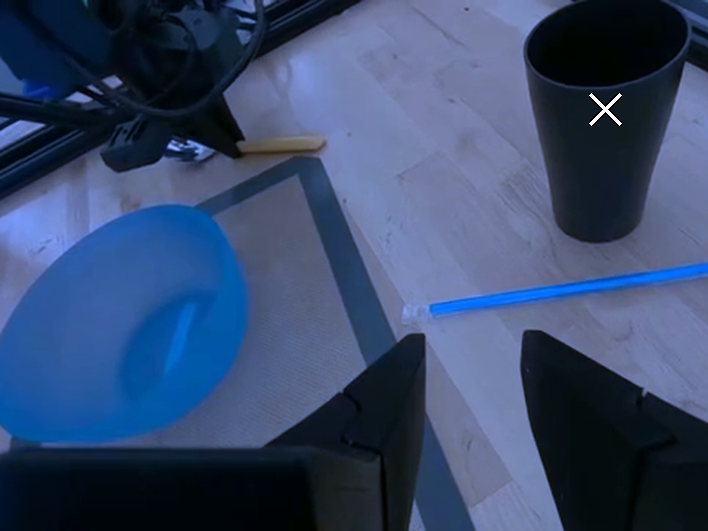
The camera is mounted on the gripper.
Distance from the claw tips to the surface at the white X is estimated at 16.1 cm.
